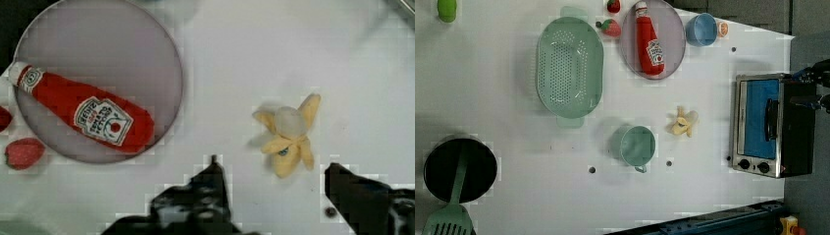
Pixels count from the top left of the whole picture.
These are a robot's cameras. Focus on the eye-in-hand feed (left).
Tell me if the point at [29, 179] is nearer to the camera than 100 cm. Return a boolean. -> true
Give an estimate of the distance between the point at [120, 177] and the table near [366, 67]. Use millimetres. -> 412 mm
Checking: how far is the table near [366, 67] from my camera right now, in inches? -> 22.5 in
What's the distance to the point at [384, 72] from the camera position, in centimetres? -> 57.1 cm
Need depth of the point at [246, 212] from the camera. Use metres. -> 0.566 m
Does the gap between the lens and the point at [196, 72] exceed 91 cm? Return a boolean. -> false
